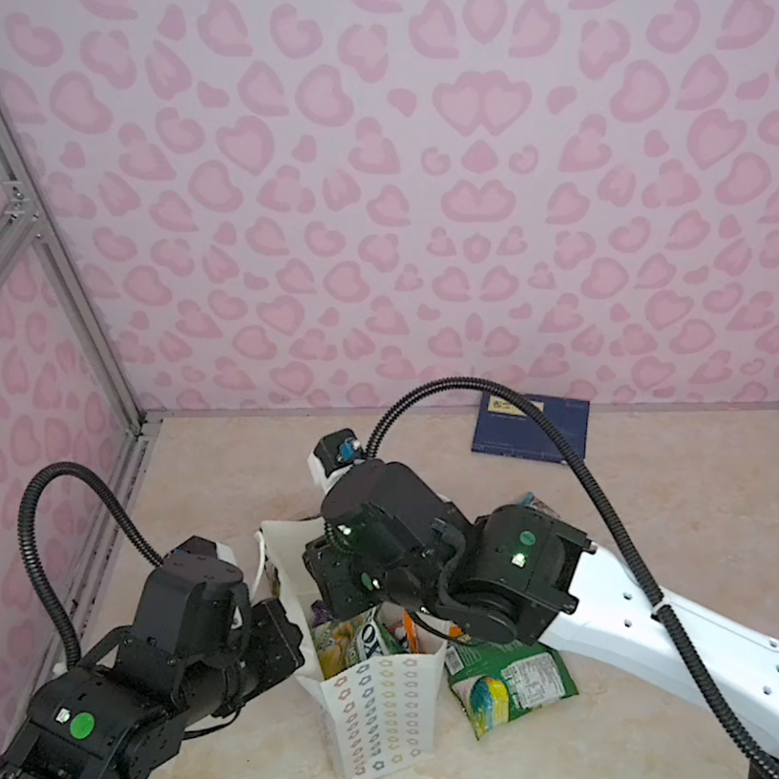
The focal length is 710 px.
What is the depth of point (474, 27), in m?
0.831
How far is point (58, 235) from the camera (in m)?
0.984
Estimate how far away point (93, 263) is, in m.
1.037
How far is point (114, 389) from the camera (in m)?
1.179
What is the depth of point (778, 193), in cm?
97.7
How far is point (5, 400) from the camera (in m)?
0.929
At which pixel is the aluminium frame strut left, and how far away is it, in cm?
(10, 221), 90.2 cm
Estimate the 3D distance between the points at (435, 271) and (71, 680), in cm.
77.3
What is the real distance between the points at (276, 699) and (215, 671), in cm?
11.3
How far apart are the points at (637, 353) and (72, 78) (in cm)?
87.6
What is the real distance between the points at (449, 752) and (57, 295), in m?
0.837
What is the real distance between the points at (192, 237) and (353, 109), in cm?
29.6
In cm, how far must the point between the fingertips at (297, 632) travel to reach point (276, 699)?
8.1
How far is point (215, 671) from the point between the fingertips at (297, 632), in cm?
16.8
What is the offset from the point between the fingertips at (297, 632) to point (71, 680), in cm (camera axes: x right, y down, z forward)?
-9.8, -2.4, -24.3
